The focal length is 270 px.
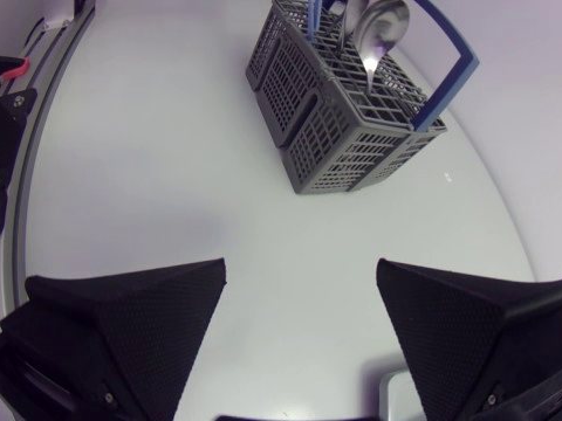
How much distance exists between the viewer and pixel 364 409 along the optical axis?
193 mm

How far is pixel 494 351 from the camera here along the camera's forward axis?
0.04m

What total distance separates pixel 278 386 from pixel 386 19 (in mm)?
290

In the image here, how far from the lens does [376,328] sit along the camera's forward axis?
24.0cm

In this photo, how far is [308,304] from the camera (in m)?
0.23

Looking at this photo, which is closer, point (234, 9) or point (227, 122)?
point (227, 122)

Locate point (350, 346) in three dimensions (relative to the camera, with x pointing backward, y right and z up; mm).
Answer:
(-223, 63, -130)

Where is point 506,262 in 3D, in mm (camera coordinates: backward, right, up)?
(-395, 459, -117)

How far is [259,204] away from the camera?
0.852 feet

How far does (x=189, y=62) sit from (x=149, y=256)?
27.3cm

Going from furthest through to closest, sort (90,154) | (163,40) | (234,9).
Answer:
(234,9) → (163,40) → (90,154)

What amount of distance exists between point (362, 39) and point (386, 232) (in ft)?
0.73

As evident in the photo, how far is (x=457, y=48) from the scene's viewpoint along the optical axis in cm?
14.7

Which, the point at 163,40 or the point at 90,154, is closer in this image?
the point at 90,154

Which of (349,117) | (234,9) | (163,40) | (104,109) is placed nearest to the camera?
(349,117)

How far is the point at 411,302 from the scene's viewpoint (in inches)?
2.92

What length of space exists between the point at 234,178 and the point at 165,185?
0.07 metres

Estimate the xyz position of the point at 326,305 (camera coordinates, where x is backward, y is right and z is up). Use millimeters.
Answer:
(-235, 41, -89)

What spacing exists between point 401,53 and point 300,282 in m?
0.83

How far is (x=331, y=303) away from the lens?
9.36 inches

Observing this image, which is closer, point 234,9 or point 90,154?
point 90,154

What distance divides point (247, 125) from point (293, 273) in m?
0.18

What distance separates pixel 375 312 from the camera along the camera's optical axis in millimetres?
248
